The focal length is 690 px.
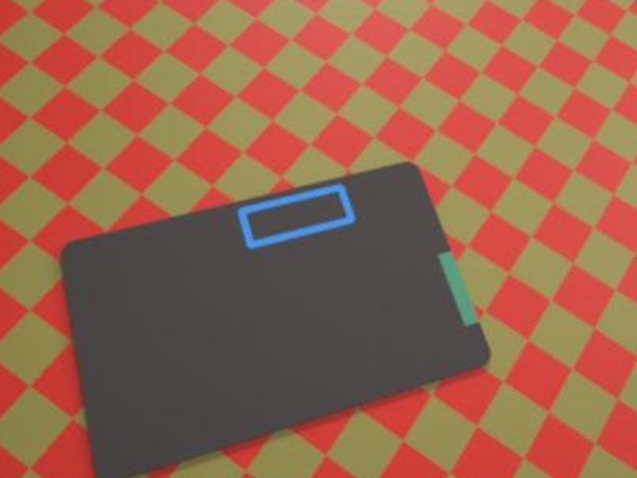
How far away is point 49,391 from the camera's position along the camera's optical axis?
0.490 feet

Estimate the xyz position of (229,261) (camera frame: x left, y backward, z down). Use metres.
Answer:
(0.020, -0.161, 0.005)

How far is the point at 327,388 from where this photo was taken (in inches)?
5.90

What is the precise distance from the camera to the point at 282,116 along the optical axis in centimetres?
17.8

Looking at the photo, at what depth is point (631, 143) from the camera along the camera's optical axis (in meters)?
0.178

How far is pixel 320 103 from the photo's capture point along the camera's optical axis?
18.0 centimetres

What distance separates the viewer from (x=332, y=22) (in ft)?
0.626

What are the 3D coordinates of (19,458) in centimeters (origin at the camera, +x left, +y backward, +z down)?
(5.9, -14.4, 4.3)

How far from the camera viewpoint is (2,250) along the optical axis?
0.162m

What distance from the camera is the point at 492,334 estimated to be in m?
0.156
